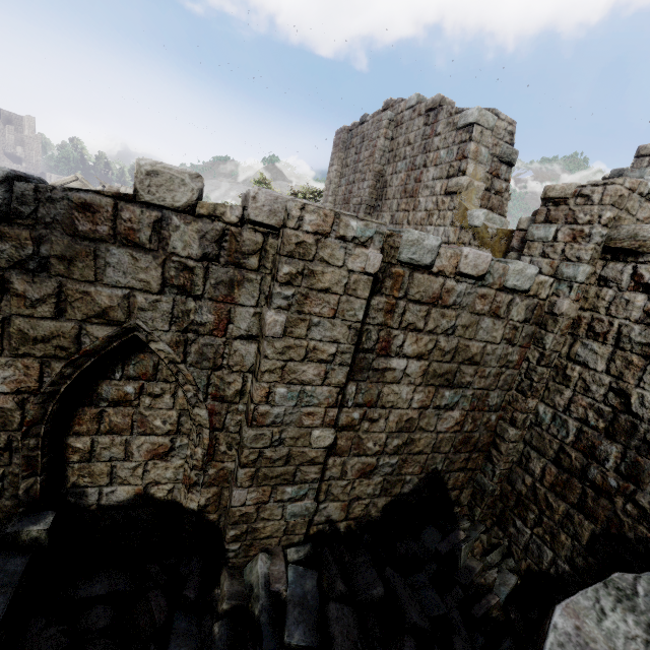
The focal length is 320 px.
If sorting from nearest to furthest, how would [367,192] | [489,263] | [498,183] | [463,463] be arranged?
[489,263]
[463,463]
[498,183]
[367,192]

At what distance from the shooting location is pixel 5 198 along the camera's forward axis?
10.3 ft

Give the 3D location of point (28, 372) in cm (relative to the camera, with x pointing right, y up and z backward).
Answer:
(-334, -53, -367)

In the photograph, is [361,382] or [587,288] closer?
[361,382]

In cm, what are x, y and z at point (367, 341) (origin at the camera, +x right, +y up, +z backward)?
(66, -26, -507)

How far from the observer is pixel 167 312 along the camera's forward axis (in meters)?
3.97

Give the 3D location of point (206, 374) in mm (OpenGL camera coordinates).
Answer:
(-1587, -661, -4359)

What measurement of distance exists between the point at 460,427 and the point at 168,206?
6211 mm

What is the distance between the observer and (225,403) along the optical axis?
15.0 feet

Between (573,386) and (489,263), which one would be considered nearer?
(489,263)

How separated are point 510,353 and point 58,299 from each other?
710 centimetres

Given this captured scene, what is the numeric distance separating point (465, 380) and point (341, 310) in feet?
10.5

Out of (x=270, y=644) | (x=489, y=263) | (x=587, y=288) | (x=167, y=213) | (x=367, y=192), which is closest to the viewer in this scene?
(x=167, y=213)

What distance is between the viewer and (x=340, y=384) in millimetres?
4707

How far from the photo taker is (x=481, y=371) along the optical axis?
6.15 m

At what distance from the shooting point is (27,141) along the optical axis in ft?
257

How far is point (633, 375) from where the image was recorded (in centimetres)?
516

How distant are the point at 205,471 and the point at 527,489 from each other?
6111mm

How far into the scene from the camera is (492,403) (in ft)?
21.5

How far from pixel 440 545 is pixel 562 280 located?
18.1 feet

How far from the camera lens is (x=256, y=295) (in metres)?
4.27

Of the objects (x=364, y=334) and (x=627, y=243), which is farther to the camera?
(x=627, y=243)

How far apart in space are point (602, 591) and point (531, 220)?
7.33 m
